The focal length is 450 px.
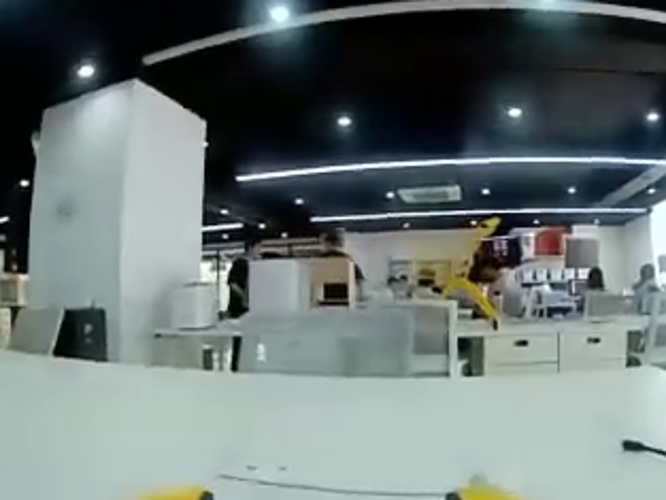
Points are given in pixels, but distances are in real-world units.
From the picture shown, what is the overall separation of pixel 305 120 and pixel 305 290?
2.412 metres

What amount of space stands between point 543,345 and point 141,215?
2.703 meters

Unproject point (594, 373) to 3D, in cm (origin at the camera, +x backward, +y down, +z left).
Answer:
(-88.6, 27.7, -60.7)

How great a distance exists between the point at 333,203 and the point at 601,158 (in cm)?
350.9

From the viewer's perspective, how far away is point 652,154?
484.1cm

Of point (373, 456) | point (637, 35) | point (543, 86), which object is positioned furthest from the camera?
point (543, 86)

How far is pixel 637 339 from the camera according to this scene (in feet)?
6.904

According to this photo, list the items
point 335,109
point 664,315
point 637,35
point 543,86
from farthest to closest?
point 335,109
point 543,86
point 637,35
point 664,315

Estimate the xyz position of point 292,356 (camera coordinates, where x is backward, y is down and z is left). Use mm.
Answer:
(-1132, 274, 104)

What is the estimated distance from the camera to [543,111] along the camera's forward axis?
4.196 metres

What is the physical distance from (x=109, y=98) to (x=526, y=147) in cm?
455.8

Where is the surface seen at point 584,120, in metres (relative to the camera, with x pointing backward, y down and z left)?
(-4.245, -1.455, -2.747)

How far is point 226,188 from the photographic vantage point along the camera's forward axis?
214.60 inches

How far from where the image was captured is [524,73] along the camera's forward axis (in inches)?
138.60

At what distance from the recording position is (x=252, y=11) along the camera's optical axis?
2.743 m

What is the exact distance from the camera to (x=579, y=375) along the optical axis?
88.7cm

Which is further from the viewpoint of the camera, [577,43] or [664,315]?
[577,43]

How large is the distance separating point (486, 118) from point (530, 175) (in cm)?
146.4

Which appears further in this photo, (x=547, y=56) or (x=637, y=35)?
(x=547, y=56)

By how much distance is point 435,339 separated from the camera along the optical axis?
226.4cm

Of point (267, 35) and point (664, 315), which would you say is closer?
point (664, 315)

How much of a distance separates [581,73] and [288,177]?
11.603 ft

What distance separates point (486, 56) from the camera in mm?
3305
